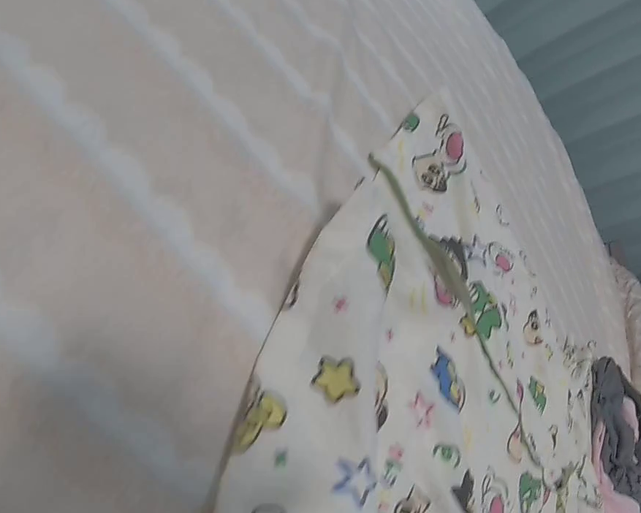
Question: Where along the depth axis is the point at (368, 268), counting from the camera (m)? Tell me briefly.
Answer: Roughly 0.224 meters from the viewpoint.

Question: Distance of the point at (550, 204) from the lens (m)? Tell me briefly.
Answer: Somewhere near 0.700 meters.

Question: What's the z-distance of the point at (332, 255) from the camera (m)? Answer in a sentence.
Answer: I'd say 0.212 meters.

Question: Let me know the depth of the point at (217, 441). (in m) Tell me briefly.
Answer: Roughly 0.135 meters.

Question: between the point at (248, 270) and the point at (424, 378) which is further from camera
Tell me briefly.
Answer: The point at (424, 378).

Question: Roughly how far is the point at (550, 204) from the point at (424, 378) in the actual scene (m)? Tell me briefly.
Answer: Looks like 0.632 meters.

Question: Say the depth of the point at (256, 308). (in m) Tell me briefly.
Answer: 0.173 meters from the camera.

